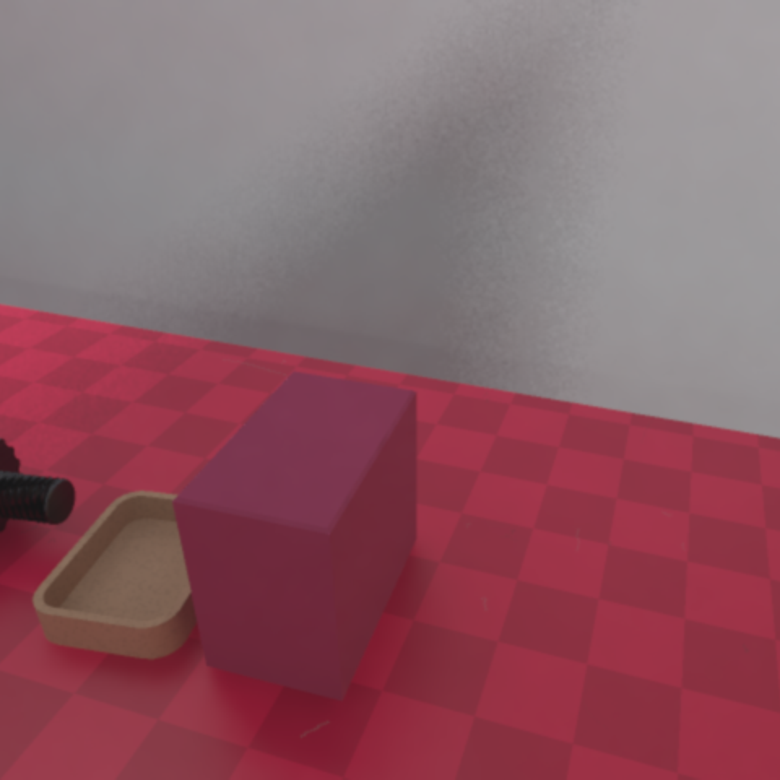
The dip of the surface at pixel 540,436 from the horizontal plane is 0 deg.
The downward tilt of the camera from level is 31 deg.
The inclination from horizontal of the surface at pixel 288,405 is 0 deg.
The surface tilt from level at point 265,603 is 90 deg.
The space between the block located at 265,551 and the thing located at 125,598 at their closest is 1.4 cm.
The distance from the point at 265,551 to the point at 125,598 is 10.0 cm.
